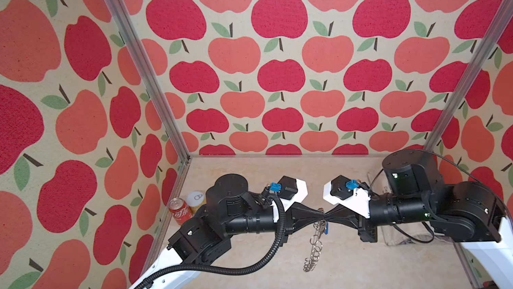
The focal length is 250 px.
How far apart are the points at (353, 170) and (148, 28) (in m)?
0.972
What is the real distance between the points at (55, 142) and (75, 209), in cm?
17.2
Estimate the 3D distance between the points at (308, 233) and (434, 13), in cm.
83.9
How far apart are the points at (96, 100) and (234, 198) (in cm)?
61.8
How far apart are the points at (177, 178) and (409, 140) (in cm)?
114.8
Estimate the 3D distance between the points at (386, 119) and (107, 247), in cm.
115.2
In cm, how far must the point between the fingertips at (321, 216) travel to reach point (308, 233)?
4.6
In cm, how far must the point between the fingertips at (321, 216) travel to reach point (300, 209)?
5.5
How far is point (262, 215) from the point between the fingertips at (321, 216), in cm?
12.9
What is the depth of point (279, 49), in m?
0.911
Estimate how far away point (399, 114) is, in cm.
110.9
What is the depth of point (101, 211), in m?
0.729
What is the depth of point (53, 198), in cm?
58.0
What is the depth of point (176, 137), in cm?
117.4
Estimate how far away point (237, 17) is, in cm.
83.7
